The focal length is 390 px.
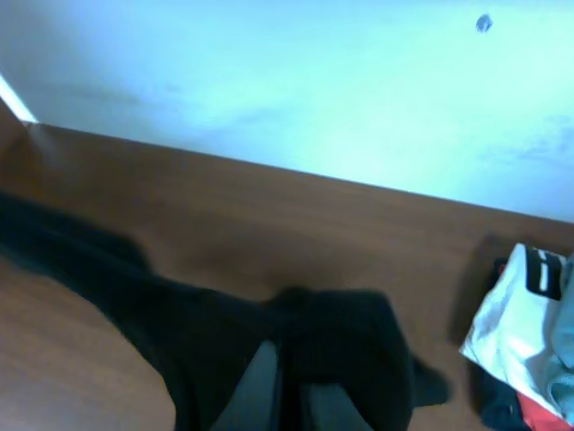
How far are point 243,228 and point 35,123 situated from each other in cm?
72.1

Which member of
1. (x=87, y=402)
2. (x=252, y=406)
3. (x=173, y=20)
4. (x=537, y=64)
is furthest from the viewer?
(x=173, y=20)

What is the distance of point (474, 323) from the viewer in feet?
1.741

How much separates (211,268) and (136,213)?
22.5 cm

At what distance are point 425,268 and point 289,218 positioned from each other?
0.260 meters

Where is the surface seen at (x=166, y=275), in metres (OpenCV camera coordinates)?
(-0.216, 0.108, 0.699)

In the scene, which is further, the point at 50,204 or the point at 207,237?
the point at 50,204

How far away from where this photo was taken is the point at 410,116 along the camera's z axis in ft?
2.021

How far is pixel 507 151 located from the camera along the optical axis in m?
0.602

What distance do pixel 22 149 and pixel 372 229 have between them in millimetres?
896

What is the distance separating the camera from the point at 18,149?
0.985 m

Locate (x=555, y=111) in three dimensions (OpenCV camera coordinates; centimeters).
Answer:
(36.9, -14.2, 52.6)

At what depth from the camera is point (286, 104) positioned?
2.266 ft

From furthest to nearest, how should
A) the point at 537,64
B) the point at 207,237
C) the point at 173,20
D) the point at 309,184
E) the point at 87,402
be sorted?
1. the point at 309,184
2. the point at 207,237
3. the point at 173,20
4. the point at 87,402
5. the point at 537,64

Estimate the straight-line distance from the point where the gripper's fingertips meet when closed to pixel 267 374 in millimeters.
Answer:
24

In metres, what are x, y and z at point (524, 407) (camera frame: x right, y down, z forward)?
(0.290, 0.235, 0.469)

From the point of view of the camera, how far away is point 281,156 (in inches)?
31.63

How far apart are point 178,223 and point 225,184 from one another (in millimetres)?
127

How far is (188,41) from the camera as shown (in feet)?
2.150

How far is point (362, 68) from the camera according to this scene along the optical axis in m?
0.581

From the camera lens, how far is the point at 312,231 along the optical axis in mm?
721

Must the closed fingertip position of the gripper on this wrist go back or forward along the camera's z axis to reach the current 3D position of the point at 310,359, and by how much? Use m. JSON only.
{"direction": "back", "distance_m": 0.017}

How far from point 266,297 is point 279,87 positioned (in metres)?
0.357

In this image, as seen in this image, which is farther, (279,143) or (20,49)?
(20,49)

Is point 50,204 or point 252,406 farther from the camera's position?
point 50,204

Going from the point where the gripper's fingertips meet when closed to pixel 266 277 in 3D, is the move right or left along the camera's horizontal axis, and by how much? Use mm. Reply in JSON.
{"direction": "left", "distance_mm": 36}

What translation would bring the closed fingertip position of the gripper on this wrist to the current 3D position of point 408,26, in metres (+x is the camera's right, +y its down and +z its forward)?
(0.160, -0.284, 0.413)
